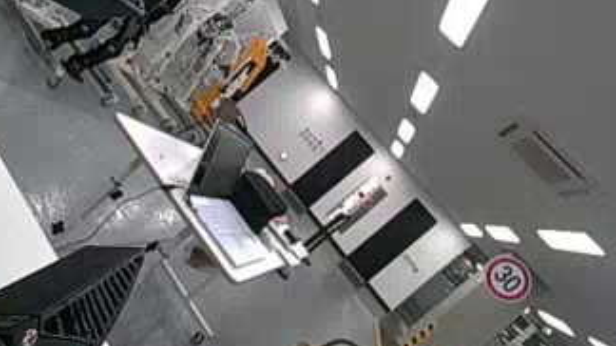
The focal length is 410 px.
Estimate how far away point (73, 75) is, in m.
3.20
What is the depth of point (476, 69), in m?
3.80
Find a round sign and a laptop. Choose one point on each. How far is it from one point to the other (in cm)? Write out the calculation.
Round sign: pixel (508, 278), depth ~ 425.7 cm
Laptop: pixel (229, 145), depth ~ 129.7 cm
Gap across the image ~ 284.7 cm
Depth gap = 425.7 - 129.7 = 296.0 cm
Distance = sqrt(gap across the image**2 + depth gap**2) = sqrt(284.7**2 + 296.0**2) = 410.7 cm
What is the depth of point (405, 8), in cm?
409.9
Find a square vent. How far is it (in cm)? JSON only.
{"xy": [554, 166], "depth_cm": 375.1}
